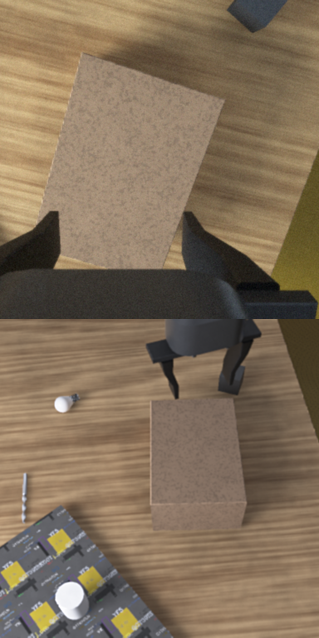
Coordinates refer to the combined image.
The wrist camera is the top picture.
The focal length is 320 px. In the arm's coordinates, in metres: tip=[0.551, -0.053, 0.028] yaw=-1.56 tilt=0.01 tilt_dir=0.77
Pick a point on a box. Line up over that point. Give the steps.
Box: pixel (126, 164)
Spot straight below the gripper: (127, 172)
Offset right in the picture: about -0.002 m
Offset up in the picture: about 0.006 m
Picture right, in the arm's axes = (cos(yaw), sin(yaw)) = (cos(-1.56), sin(-1.56)) = (0.011, -1.000)
Picture up, in the arm's axes = (-sin(yaw), cos(yaw)) = (1.000, 0.011)
Move = offset right * picture right + offset up * picture up = -0.002 * (0.011, -1.000) + 0.006 * (1.000, 0.011) = (0.006, 0.002) m
New position = tip + move = (0.551, -0.053) + (0.006, 0.002) = (0.557, -0.051) m
Distance to move = sqrt(0.006^2 + 0.002^2) = 0.006 m
Lined up to begin with (within 0.02 m)? 0.006 < 0.02, so yes
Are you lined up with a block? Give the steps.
Block: pixel (255, 12)
Spot straight below the gripper: (127, 172)
Offset right in the picture: about 0.101 m
Offset up in the picture: about 0.125 m
Picture right, in the arm's axes = (cos(yaw), sin(yaw)) = (cos(-1.56), sin(-1.56)) = (0.011, -1.000)
Picture up, in the arm's axes = (-sin(yaw), cos(yaw)) = (1.000, 0.011)
Move = offset right * picture right + offset up * picture up = 0.101 * (0.011, -1.000) + 0.125 * (1.000, 0.011) = (0.126, -0.100) m
New position = tip + move = (0.551, -0.053) + (0.126, -0.100) = (0.677, -0.153) m
Distance to move = sqrt(0.126^2 + (-0.100)^2) = 0.161 m
Lined up (within 0.02 m)? 0.161 >= 0.02, so no
